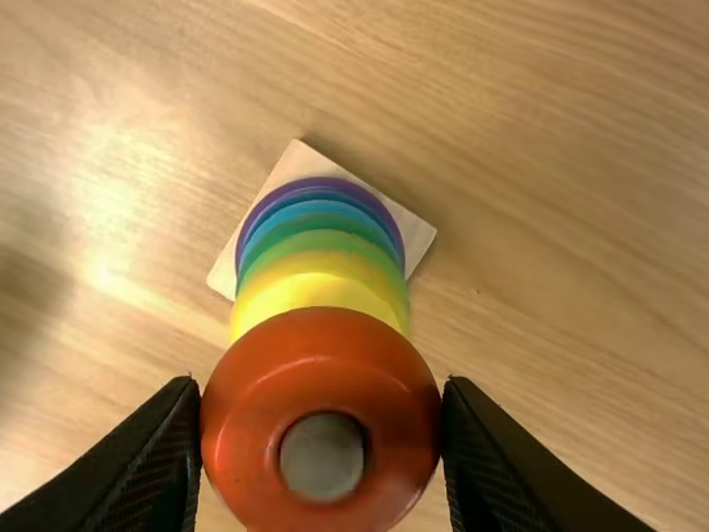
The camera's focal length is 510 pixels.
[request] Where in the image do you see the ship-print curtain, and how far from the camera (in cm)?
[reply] no ship-print curtain in view
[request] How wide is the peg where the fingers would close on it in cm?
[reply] 1.4 cm
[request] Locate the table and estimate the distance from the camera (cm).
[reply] 566,99, 25.7 cm
